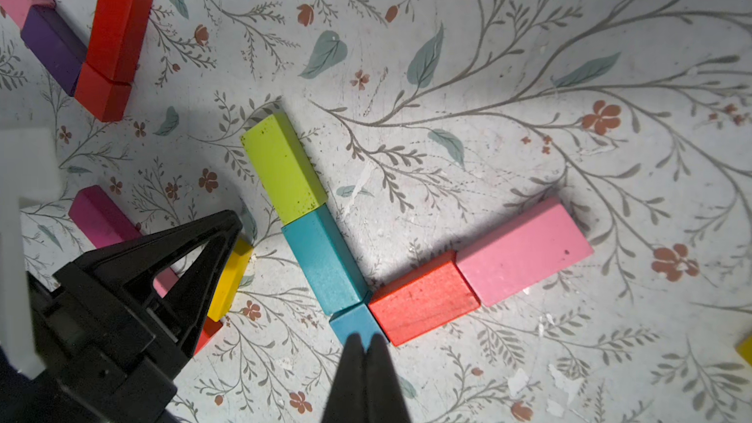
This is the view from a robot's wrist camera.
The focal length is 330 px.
**Question:** Tell me the actual length of the red block at [423, 298]. Measure in m. No need to be exact.
**Answer:** 0.06 meters end to end.

**Question:** Which is farther out, the magenta brick at [100, 217] or the lime block at [283, 168]?
**Answer:** The magenta brick, by depth.

**Question:** Find the depth of the back group at [116, 28]. Measure in m. No need to be exact.
**Answer:** Roughly 0.22 meters from the viewpoint.

**Question:** What is the distance between the camera and the red block at [423, 298]? Measure in m. No need to be exact.
**Answer:** 0.19 meters from the camera.

